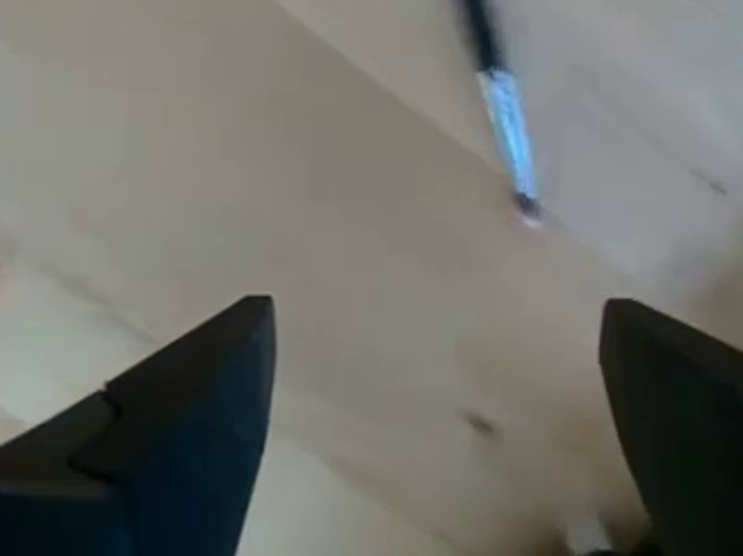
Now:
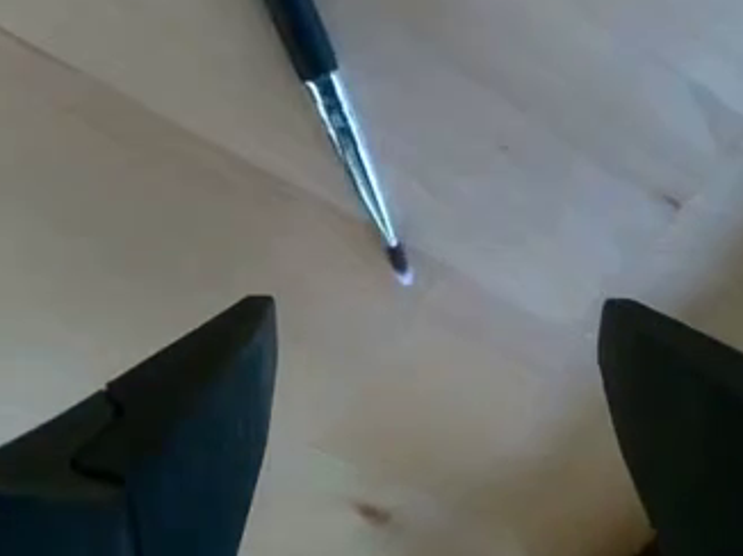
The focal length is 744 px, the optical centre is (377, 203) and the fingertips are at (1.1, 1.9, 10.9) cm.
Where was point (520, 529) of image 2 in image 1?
[593, 457]
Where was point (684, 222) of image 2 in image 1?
[727, 206]
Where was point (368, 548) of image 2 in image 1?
[473, 458]
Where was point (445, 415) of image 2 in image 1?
[545, 344]
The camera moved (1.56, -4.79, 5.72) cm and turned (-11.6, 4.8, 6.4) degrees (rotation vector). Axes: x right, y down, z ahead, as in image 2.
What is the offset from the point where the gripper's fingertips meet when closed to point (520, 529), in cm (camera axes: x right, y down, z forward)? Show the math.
Same point in image 1: (593, 457)
Lens distortion: small
Corrected for the turn = (593, 457) rotated by (11.6, -4.8, -6.4) degrees = (536, 274)
Shift in y = 274 - 529 = -255 px
Pixels from centre = 274 - 203 = 71 px
Depth = (focal length * move down - pixels from centre * move ahead) / shift = (744 * (-4.79) - 71 * 5.72) / (-255) = (-3563.76 - 406.12) / (-255) = -3969.88 / (-255) = 15.6 cm
Right of the camera = (x - centre x) * depth / focal length = (520 - 377) * 15.6 / 744 = 3.0 cm
Down from the camera = (y - centre y) * depth / focal length = (529 - 203) * 15.6 / 744 = 6.8 cm
From the fingertips = (right, down, depth) - fingertips = (3.0, 6.8, 15.6) - (1.1, 1.9, 10.9) = (1.9, 4.9, 4.7) cm
Between the fingers? no
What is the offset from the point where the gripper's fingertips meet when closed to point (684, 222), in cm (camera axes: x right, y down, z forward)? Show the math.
Same point in image 1: (727, 206)
Lens distortion: small
Corrected for the turn = (727, 206) rotated by (11.6, -4.8, -6.4) degrees = (651, 21)
Shift in y = 21 - 222 = -201 px
Pixels from centre = 21 - 203 = -182 px
Depth = (focal length * move down - pixels from centre * move ahead) / shift = (744 * (-4.79) - (-182) * 5.72) / (-201) = (-3563.76 - (-1041.04)) / (-201) = -2522.72 / (-201) = 12.6 cm
Right of the camera = (x - centre x) * depth / focal length = (684 - 377) * 12.6 / 744 = 5.2 cm
Down from the camera = (y - centre y) * depth / focal length = (222 - 203) * 12.6 / 744 = 0.3 cm
From the fingertips = (right, down, depth) - fingertips = (5.2, 0.3, 12.6) - (1.1, 1.9, 10.9) = (4.1, -1.6, 1.7) cm
Between the fingers? no
